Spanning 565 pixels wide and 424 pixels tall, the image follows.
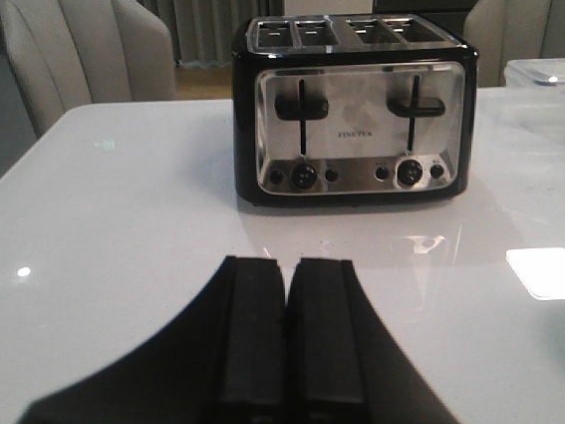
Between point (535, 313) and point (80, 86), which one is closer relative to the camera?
point (535, 313)

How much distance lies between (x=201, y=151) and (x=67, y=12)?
1.038 metres

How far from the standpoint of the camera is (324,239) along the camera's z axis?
19.82 inches

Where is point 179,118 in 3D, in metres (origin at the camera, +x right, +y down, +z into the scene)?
(-0.176, -0.161, 0.833)

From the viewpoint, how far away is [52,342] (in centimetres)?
39.1

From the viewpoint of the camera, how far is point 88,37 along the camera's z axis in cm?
148.4

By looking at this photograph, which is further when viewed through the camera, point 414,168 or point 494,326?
point 414,168

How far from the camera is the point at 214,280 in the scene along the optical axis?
0.347ft

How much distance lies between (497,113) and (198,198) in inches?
21.00

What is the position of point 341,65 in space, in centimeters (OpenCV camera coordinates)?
(5.8, -14.4, 47.3)

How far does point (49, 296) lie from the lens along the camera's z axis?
1.440ft

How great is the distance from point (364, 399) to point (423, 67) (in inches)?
17.89

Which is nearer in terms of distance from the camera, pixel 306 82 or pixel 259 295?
pixel 259 295

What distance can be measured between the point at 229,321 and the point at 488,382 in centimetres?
31.1

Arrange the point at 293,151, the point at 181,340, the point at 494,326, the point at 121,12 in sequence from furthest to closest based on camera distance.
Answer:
the point at 121,12, the point at 293,151, the point at 494,326, the point at 181,340

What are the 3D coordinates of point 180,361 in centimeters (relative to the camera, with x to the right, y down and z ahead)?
(-1.6, 2.3, 7.7)

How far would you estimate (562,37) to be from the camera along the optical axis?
1531 mm

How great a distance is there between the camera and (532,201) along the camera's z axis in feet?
1.836

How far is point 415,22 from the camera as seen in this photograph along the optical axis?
60.5 centimetres

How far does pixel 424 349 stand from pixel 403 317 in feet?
0.112

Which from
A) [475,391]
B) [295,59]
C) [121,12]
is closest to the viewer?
[475,391]

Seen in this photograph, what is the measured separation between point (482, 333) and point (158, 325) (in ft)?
0.836

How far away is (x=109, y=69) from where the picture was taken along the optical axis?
1.545m
